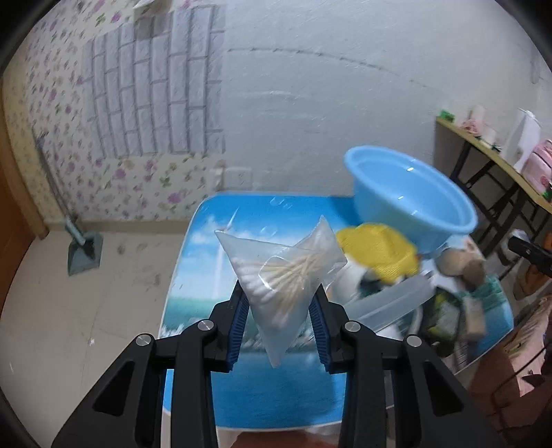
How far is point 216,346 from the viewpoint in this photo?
6.8 cm

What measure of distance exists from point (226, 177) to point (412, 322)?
0.810m

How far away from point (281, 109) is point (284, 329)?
28.67 inches

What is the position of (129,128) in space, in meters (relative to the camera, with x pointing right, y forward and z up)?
(-0.595, 0.625, 0.413)

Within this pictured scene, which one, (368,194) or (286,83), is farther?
(286,83)

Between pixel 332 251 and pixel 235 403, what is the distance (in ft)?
0.525

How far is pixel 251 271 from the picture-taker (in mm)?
105

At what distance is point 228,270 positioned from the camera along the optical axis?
25.4 centimetres

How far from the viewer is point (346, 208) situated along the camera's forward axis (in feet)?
1.209

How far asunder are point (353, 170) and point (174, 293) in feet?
0.915

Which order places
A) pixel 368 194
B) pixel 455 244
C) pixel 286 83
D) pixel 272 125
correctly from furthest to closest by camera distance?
pixel 272 125 > pixel 286 83 > pixel 455 244 > pixel 368 194

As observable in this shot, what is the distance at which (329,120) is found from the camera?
685 mm

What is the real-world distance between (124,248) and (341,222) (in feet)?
3.605

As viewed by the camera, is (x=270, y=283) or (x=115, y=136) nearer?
(x=270, y=283)

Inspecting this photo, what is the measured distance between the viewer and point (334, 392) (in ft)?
0.496

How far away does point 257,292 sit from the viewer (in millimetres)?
100

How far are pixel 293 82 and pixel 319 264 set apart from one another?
0.700m

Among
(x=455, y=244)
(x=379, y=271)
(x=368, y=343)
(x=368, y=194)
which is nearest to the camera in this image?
(x=368, y=343)

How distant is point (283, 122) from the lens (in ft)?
2.271

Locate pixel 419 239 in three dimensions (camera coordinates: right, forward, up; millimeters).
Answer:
(206, 258, -13)

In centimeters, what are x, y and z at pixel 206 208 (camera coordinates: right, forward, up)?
(-12.0, 34.4, 3.8)

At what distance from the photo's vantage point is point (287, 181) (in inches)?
34.25

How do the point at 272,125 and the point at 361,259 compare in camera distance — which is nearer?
the point at 361,259
